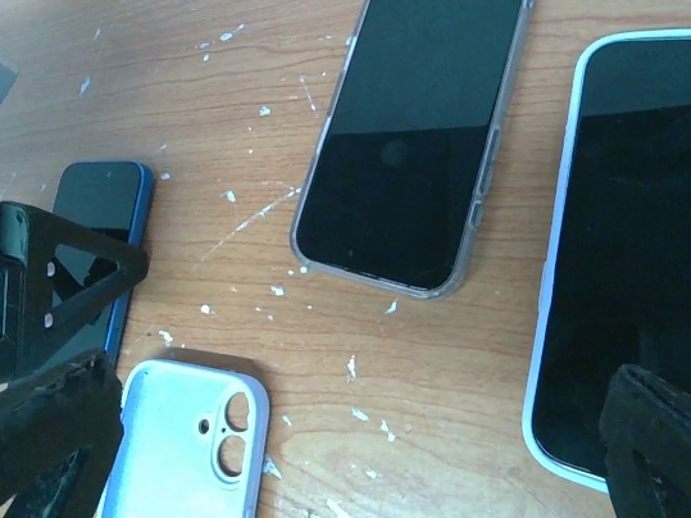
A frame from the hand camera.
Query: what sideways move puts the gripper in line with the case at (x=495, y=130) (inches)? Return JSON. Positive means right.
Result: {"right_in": 2.0}
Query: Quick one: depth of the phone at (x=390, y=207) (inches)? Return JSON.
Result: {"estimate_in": 7.9}
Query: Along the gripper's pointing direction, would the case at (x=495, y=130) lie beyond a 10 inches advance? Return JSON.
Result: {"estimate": false}
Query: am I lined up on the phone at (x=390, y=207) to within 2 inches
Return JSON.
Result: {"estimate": true}
